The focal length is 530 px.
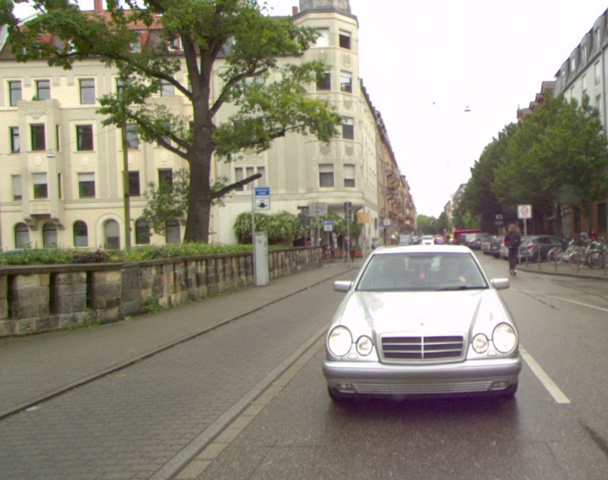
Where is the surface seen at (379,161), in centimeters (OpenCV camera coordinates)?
(973, -953, 6370)

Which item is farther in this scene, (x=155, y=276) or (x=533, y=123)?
(x=533, y=123)

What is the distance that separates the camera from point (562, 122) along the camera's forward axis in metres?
32.1

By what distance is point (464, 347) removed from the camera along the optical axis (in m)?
4.21

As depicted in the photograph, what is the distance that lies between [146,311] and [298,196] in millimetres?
30645

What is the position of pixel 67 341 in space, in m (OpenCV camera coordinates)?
(-3.60, 1.65, 9.94)

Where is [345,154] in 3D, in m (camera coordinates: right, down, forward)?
(3.63, -6.46, 40.64)

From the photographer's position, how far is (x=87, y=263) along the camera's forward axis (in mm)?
12553

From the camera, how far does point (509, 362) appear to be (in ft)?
13.7

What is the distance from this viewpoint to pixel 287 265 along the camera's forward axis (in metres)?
22.5

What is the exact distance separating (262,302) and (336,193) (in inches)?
1066

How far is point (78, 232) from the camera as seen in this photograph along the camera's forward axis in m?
47.0

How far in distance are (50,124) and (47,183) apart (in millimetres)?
4349

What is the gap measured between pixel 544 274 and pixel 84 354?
1656cm

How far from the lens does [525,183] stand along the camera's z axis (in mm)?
41203

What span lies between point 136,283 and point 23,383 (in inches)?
188

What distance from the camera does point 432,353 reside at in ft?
13.8

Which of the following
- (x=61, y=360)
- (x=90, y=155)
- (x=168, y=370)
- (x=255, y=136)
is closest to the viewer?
(x=168, y=370)

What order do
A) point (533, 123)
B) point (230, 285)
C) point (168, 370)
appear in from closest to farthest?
point (168, 370) < point (230, 285) < point (533, 123)

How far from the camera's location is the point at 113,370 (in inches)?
300

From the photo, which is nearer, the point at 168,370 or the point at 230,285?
the point at 168,370

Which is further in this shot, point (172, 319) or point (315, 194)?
point (315, 194)

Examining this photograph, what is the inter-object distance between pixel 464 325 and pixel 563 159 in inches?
1252
